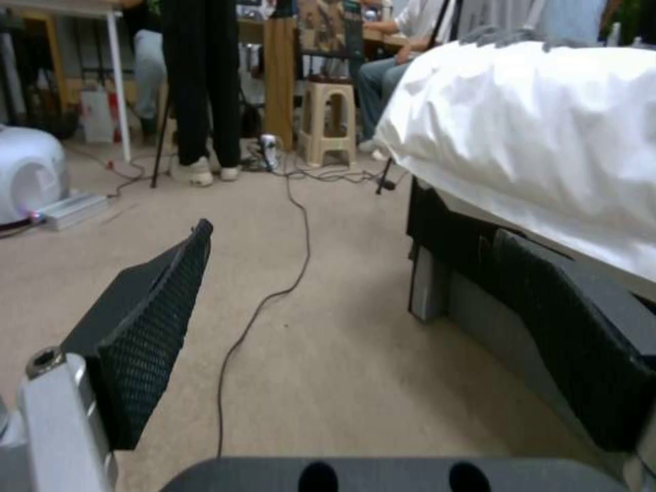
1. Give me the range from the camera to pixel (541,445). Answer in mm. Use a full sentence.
The range from the camera to pixel (541,445) is 678 mm.
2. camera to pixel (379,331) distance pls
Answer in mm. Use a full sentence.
From the viewpoint of this photo, pixel (379,331) is 947 mm away.
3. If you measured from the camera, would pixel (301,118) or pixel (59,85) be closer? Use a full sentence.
Of pixel (301,118) and pixel (59,85), the one in front from the camera's view is pixel (301,118).
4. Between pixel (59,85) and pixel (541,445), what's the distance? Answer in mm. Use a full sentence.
The distance separating pixel (59,85) and pixel (541,445) is roughly 4570 mm.
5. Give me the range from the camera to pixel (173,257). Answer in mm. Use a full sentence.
The range from the camera to pixel (173,257) is 102 mm.
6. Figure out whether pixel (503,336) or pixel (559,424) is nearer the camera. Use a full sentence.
The nearer to the camera, of pixel (559,424) and pixel (503,336), is pixel (559,424).
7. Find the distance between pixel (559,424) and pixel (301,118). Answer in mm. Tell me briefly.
Straight-line distance, pixel (559,424) to pixel (301,118): 2196 mm.
